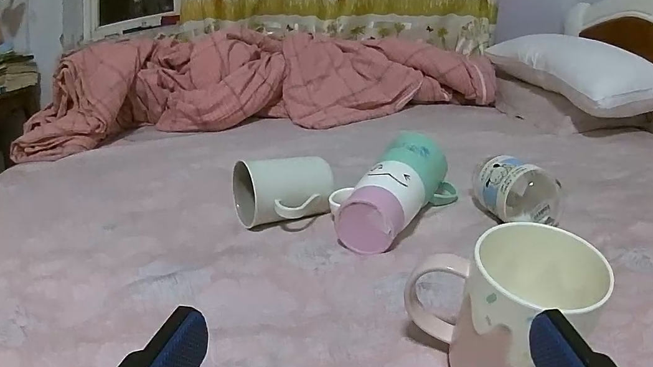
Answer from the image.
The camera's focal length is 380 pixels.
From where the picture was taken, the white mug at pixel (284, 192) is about 43.3 cm away.
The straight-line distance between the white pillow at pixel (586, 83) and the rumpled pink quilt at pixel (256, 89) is 90.1 cm.
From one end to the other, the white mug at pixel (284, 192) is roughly 13.1 cm.
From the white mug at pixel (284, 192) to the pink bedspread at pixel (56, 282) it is 28.5 cm.
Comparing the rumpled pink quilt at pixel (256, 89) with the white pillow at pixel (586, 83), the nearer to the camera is the white pillow.
